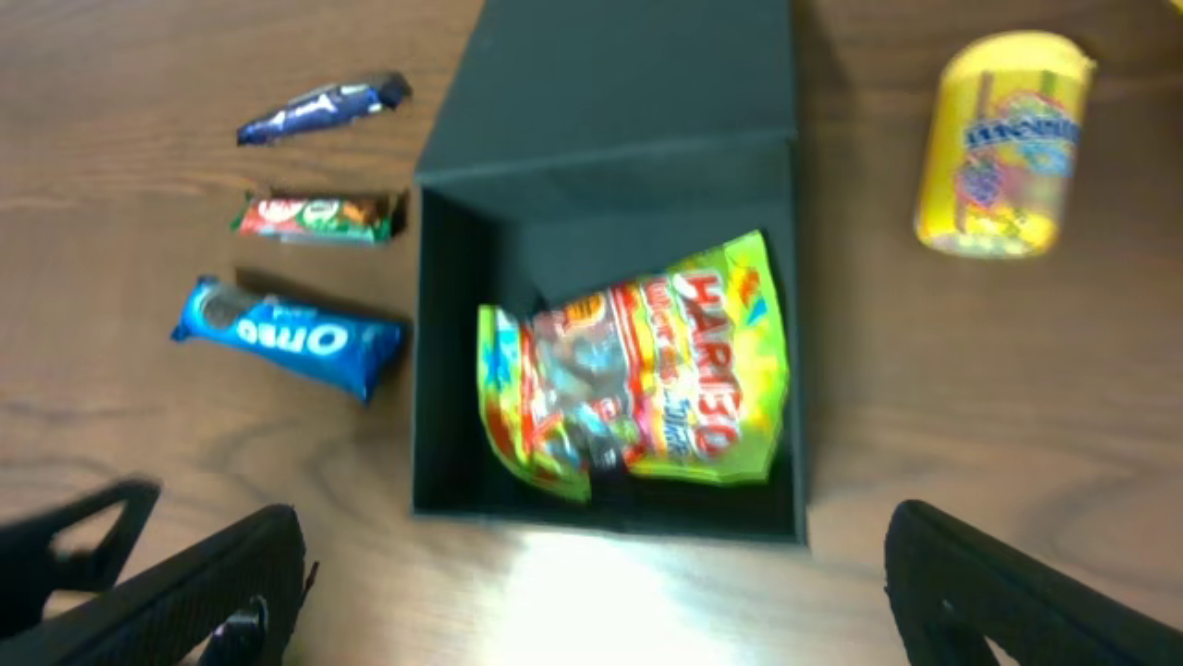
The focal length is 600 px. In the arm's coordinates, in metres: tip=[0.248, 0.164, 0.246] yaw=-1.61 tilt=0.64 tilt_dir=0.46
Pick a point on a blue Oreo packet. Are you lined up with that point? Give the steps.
Blue Oreo packet: at (335, 348)
Going straight down, the gripper lands at: (732, 453)
Offset right in the picture ≈ -0.253 m
Offset up in the picture ≈ 0.058 m
Picture right, in the arm's axes = (cos(yaw), sin(yaw)) = (cos(-1.61), sin(-1.61)) = (-0.039, -0.999)
Picture up, in the arm's axes = (-sin(yaw), cos(yaw)) = (0.999, -0.039)
Move = offset right · picture right + offset up · picture up = -0.253 · (-0.039, -0.999) + 0.058 · (0.999, -0.039) = (0.068, 0.250) m
New position = tip + move = (0.248, 0.164) + (0.068, 0.250) = (0.316, 0.414) m
Distance to move = √(0.068² + 0.250²) = 0.259 m
Lined up (within 0.02 m)? 0.259 ≥ 0.02, so no
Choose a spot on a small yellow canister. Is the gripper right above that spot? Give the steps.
Small yellow canister: at (1004, 137)
Going straight down, the gripper lands at: (732, 453)
Offset right in the picture ≈ 0.121 m
Offset up in the picture ≈ 0.140 m
Picture right, in the arm's axes = (cos(yaw), sin(yaw)) = (cos(-1.61), sin(-1.61)) = (-0.039, -0.999)
Picture up, in the arm's axes = (-sin(yaw), cos(yaw)) = (0.999, -0.039)
Move = offset right · picture right + offset up · picture up = 0.121 · (-0.039, -0.999) + 0.140 · (0.999, -0.039) = (0.135, -0.126) m
New position = tip + move = (0.248, 0.164) + (0.135, -0.126) = (0.383, 0.038) m
Distance to move = √(0.135² + (-0.126)²) = 0.185 m
Lined up (within 0.02 m)? 0.185 ≥ 0.02, so no
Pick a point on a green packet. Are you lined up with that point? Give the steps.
Green packet: at (634, 382)
Going straight down, the gripper lands at: (732, 453)
Offset right in the picture ≈ -0.054 m
Offset up in the picture ≈ 0.036 m
Picture right, in the arm's axes = (cos(yaw), sin(yaw)) = (cos(-1.61), sin(-1.61)) = (-0.039, -0.999)
Picture up, in the arm's axes = (-sin(yaw), cos(yaw)) = (0.999, -0.039)
Move = offset right · picture right + offset up · picture up = -0.054 · (-0.039, -0.999) + 0.036 · (0.999, -0.039) = (0.038, 0.053) m
New position = tip + move = (0.248, 0.164) + (0.038, 0.053) = (0.286, 0.217) m
Distance to move = √(0.038² + 0.053²) = 0.065 m
Lined up (within 0.02 m)? 0.065 ≥ 0.02, so no
